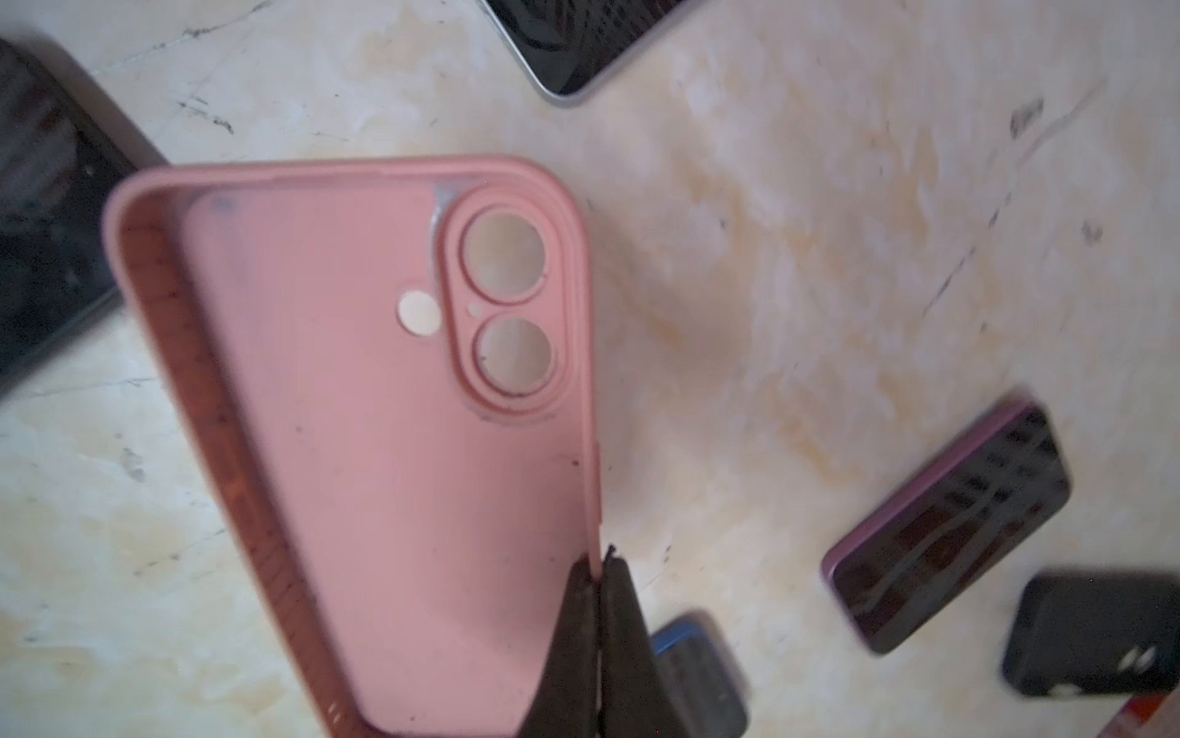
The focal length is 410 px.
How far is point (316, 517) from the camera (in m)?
0.100
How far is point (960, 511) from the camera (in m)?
0.219
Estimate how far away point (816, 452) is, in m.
0.205
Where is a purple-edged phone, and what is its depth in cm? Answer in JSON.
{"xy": [993, 485], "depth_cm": 22.1}
